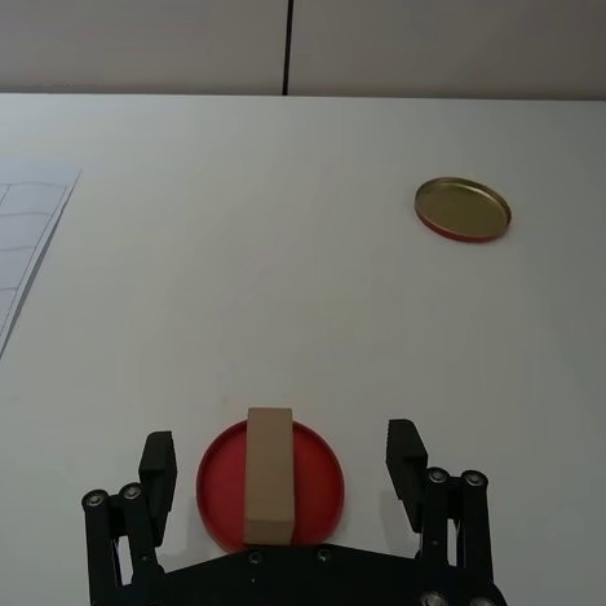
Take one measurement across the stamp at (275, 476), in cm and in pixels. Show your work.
Physical span ≈ 1.8 cm
Edges: (246, 476), (293, 476)
Span in pixels = 293 − 246 = 47 px
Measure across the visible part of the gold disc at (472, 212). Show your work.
Physical span ≈ 6.6 cm
Edges: (415, 198), (509, 222)
Span in pixels = √((509 − 415)² + (222 − 198)²) = 97 px
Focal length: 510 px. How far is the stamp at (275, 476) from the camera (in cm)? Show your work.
Distance from the camera = focal length × physical span / span in pixels = 510 × 1.8 / 47 = 19.5 cm
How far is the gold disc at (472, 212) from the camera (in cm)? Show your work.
Distance from the camera = focal length × physical span / span in pixels = 510 × 6.6 / 97 = 34.7 cm
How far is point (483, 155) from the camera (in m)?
0.405
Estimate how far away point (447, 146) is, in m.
0.410
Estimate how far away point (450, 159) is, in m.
0.399
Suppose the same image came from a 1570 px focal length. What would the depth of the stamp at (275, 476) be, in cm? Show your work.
Distance from the camera = focal length × physical span / span in pixels = 1570 × 1.8 / 47 = 60.1 cm
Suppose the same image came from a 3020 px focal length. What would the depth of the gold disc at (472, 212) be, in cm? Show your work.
Distance from the camera = focal length × physical span / span in pixels = 3020 × 6.6 / 97 = 205.5 cm
